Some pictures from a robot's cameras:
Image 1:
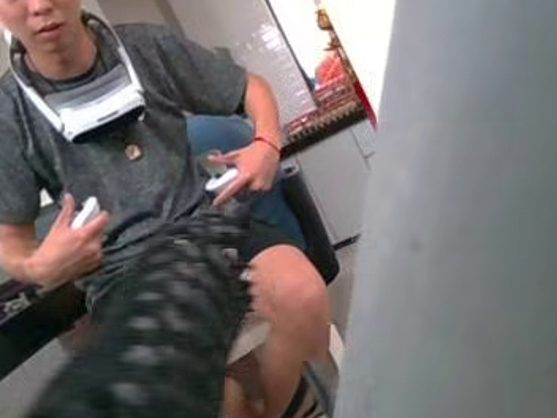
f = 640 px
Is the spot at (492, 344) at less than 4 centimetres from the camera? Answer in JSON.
{"result": false}

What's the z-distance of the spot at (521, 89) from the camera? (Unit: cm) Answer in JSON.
{"result_cm": 6.2}

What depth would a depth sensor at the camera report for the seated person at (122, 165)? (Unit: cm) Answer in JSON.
{"result_cm": 106.1}

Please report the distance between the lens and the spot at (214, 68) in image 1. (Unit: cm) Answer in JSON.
{"result_cm": 108.5}

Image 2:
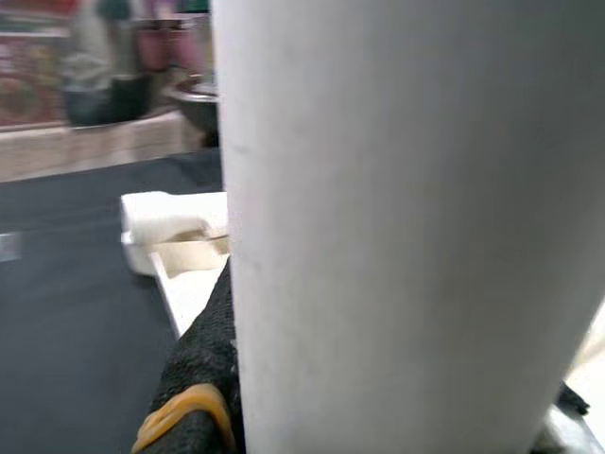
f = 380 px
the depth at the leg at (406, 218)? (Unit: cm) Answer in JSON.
{"result_cm": 4.6}

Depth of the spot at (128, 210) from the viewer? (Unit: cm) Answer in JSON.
{"result_cm": 29.2}

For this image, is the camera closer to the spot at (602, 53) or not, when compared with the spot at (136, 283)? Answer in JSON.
{"result": true}

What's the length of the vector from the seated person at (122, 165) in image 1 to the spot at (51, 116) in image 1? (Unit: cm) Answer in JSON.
{"result_cm": 13.5}

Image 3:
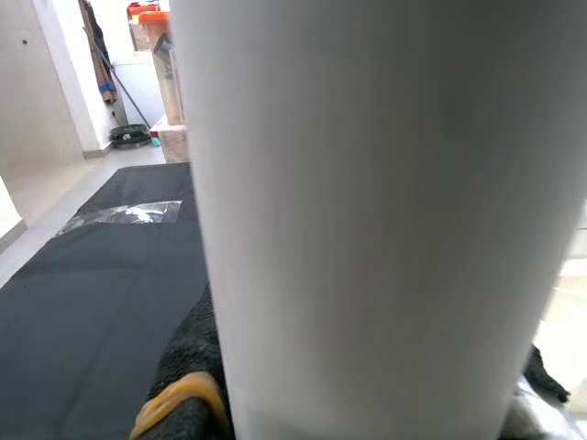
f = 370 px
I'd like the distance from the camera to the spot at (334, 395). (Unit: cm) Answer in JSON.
{"result_cm": 5.6}

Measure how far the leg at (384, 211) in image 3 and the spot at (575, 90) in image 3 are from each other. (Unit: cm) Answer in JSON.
{"result_cm": 2.3}

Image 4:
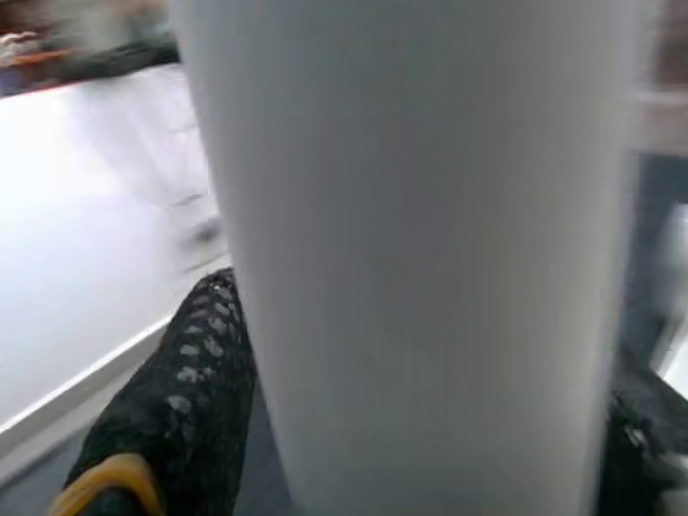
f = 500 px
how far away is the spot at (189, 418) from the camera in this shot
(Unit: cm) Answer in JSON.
{"result_cm": 6.0}

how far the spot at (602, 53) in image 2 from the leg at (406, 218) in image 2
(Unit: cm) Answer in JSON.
{"result_cm": 2.9}

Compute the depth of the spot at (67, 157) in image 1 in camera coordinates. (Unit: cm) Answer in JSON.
{"result_cm": 106.0}

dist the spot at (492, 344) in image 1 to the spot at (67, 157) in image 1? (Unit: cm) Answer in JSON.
{"result_cm": 106.3}

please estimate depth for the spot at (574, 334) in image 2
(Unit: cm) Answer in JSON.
{"result_cm": 5.5}

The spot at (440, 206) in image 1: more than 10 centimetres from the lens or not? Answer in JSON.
{"result": false}

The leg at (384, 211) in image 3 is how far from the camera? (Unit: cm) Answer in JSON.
{"result_cm": 4.3}

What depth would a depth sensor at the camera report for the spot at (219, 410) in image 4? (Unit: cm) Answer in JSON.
{"result_cm": 6.4}

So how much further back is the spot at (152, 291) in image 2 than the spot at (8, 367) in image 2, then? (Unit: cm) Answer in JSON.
{"result_cm": 6.9}

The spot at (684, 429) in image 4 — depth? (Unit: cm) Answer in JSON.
{"result_cm": 5.9}

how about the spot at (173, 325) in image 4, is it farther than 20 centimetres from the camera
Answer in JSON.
{"result": false}

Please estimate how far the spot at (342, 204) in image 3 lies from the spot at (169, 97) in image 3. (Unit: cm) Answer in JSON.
{"result_cm": 107.5}

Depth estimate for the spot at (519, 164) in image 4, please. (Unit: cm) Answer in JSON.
{"result_cm": 4.7}

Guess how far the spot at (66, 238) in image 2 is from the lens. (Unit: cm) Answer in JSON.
{"result_cm": 36.3}

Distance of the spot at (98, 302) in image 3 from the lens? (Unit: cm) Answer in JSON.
{"result_cm": 36.7}

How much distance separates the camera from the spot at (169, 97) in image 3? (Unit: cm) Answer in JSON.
{"result_cm": 100.7}

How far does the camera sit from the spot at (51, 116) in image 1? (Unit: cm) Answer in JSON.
{"result_cm": 104.5}

